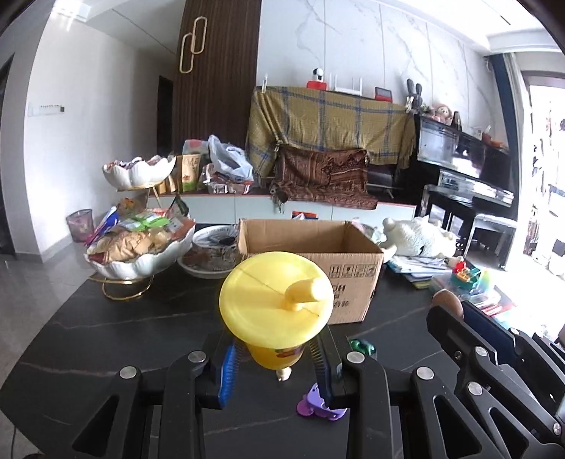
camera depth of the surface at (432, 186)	1.42 m
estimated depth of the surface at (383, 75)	1.55 m
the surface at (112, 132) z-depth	2.15 m
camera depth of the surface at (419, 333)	0.37 m
